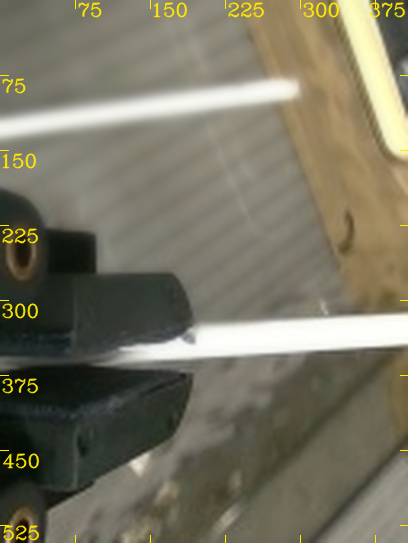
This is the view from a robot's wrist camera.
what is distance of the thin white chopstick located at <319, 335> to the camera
123 mm
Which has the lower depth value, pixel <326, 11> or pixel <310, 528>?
pixel <310, 528>
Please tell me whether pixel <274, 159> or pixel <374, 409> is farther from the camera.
pixel <274, 159>
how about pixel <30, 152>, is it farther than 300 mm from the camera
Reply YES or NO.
NO
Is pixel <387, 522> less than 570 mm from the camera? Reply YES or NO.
YES
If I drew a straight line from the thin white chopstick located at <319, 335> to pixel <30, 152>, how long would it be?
138 mm
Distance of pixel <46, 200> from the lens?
230 mm
